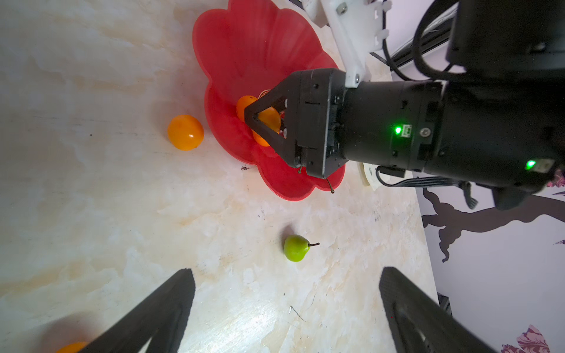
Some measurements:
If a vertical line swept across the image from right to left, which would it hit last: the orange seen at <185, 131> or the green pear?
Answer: the orange
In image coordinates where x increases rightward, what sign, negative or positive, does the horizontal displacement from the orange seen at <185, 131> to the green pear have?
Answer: positive
